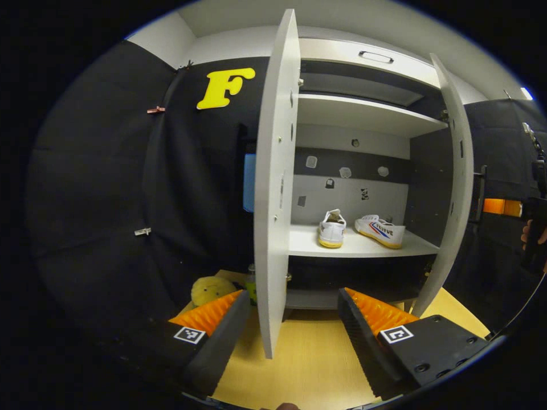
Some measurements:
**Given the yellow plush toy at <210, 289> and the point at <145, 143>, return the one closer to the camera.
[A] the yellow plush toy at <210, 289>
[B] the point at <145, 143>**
A

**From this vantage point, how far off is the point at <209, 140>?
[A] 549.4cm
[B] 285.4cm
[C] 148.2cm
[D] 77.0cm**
D

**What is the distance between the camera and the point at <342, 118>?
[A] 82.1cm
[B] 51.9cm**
B

